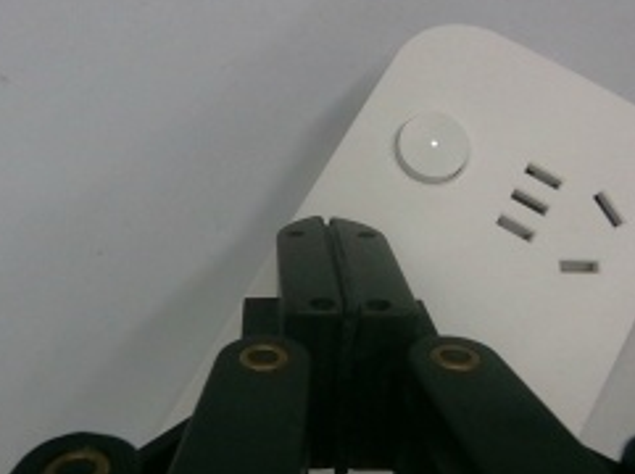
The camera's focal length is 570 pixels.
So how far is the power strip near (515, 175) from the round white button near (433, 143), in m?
0.018
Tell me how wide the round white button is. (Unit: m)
0.015
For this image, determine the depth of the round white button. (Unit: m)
0.117
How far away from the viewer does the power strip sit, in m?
0.118
